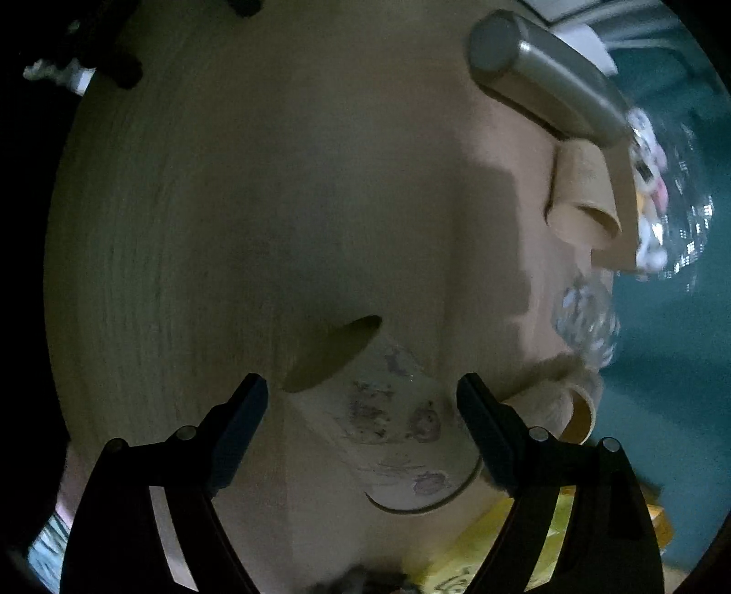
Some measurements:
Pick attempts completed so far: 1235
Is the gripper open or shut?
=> open
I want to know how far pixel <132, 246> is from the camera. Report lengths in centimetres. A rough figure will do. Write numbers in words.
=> Nine centimetres
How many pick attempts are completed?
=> 1235 pick attempts have been completed.
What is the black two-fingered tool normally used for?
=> gripping and lifting objects
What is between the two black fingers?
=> a cup with printed drawings
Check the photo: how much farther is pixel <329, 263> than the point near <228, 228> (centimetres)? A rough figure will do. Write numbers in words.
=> Two centimetres
